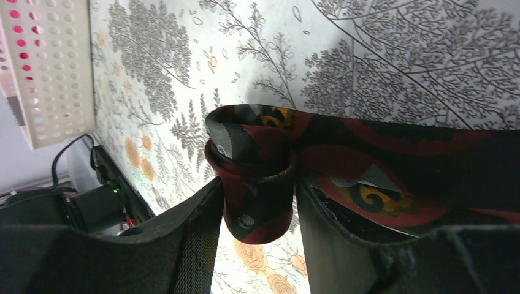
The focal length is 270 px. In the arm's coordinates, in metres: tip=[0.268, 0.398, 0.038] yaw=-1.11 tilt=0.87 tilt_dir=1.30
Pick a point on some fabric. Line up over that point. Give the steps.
Fabric: at (408, 171)
Where the gripper would land: (261, 182)
Error right in the image: about 0.068 m
Error up in the image: about 0.021 m
Image right, in the arm's axes = (cos(yaw), sin(yaw)) = (cos(-1.11), sin(-1.11)) = (0.445, -0.896)
Image up, in the arm's axes = (-sin(yaw), cos(yaw)) = (0.896, 0.445)
Move = error right * image right + error up * image up = 0.068 * (0.445, -0.896) + 0.021 * (0.896, 0.445) = (0.049, -0.052) m
Goal = tip + move = (0.268, 0.398) + (0.049, -0.052) = (0.317, 0.346) m
Distance to move = sqrt(0.049^2 + (-0.052)^2) = 0.071 m
Already lined up (within 0.02 m)? 0.071 >= 0.02, so no
